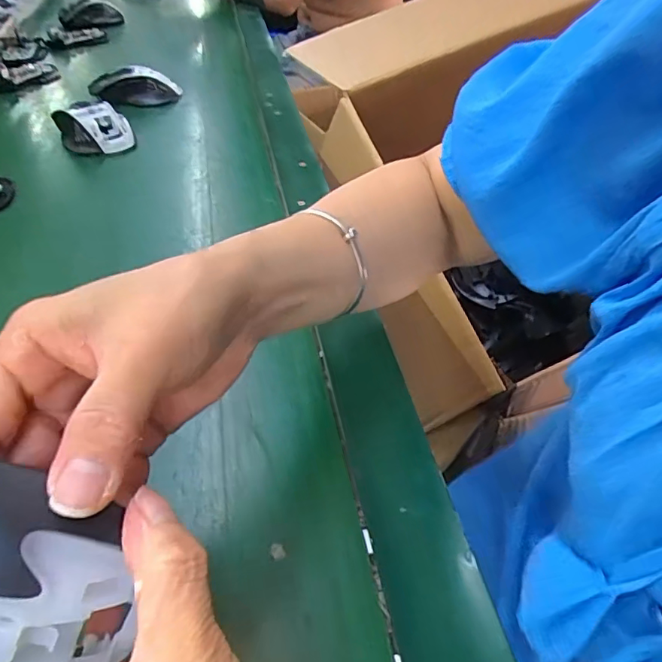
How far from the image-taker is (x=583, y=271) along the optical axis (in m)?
0.241

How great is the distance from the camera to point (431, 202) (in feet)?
1.083

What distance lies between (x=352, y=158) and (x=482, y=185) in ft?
1.325

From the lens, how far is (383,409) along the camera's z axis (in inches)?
13.40

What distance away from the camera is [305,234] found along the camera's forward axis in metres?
0.264

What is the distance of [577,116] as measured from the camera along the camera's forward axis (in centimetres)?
22.0

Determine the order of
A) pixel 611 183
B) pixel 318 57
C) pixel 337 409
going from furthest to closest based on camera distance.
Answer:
pixel 318 57
pixel 337 409
pixel 611 183

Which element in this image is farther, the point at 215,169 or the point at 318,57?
the point at 318,57

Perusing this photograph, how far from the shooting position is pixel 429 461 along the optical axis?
1.025 feet

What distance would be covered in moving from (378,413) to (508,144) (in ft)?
0.578

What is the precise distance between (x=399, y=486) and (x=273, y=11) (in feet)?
4.159

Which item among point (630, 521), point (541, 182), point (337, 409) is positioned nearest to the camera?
point (630, 521)

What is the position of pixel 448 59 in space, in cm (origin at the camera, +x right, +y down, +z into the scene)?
(13.6, -31.3, 60.0)

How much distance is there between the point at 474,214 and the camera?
28.4 cm

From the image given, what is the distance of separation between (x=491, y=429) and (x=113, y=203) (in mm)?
467

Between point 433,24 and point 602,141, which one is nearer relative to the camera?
point 602,141

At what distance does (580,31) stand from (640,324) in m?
0.145

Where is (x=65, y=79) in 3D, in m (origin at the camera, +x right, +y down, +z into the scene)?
(-0.396, -0.374, 0.776)

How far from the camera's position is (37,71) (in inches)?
30.08

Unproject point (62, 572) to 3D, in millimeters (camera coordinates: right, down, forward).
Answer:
(-75, 67, 145)

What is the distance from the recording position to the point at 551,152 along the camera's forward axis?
0.771 ft

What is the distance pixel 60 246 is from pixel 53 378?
0.453 m
